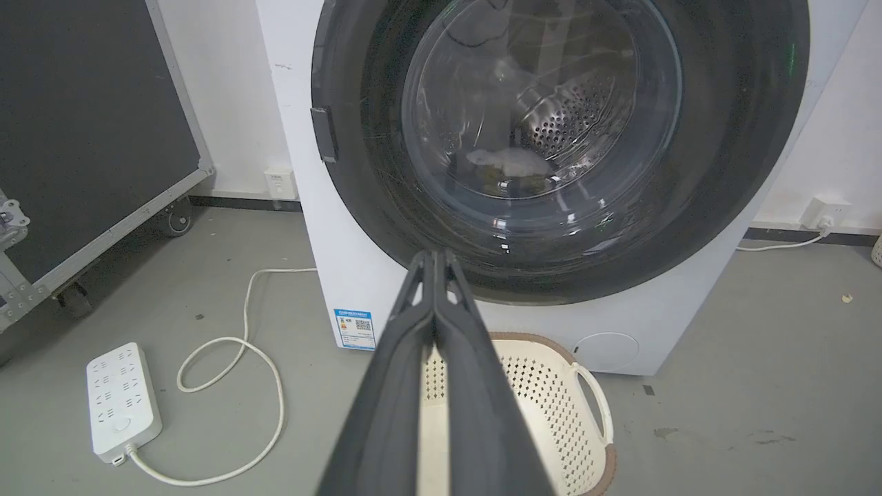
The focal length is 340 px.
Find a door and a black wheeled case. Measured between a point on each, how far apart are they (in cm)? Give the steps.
Door: at (723, 172), depth ≈ 34.7 cm
Black wheeled case: at (82, 138), depth ≈ 69.1 cm
Gap in the image plane ≈ 108.8 cm
Depth gap = 69.1 − 34.7 = 34.4 cm
Distance = √(gap in the image plane² + depth gap²) = √(108.8² + 34.4²) = 114.1 cm
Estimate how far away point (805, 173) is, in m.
0.896
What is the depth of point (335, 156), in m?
0.401
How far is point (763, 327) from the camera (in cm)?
74.4
